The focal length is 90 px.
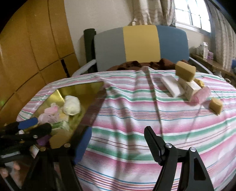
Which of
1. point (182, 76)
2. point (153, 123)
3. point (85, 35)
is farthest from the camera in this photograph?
point (85, 35)

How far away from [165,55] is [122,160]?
100.3 cm

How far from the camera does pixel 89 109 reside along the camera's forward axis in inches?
8.28

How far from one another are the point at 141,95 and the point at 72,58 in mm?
1408

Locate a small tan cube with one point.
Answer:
[216,105]

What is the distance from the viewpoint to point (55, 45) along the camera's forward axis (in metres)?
0.817

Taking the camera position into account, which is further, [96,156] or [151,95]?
[151,95]

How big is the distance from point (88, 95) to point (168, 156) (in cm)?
34.0

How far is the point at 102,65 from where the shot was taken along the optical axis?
3.352 ft

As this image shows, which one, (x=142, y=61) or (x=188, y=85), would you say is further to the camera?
(x=142, y=61)

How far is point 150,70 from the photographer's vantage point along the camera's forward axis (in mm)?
395

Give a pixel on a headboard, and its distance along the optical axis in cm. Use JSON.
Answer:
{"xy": [140, 44], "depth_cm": 78.4}

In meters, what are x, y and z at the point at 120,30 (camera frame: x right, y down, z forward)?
(0.035, -0.818, 0.772)

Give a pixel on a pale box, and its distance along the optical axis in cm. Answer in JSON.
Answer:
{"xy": [190, 86], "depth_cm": 22.0}

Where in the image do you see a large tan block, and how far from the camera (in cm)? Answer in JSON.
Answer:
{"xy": [185, 70], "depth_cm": 22.8}

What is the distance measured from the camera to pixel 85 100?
0.332m

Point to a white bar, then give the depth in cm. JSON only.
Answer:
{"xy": [172, 86], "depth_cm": 26.9}

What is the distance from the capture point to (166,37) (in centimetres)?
66.4

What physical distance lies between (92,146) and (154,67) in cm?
75.7

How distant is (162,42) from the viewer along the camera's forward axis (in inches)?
27.88

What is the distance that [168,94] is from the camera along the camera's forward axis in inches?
10.92

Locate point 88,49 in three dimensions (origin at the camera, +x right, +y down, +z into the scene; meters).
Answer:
(-0.386, -0.717, 1.029)
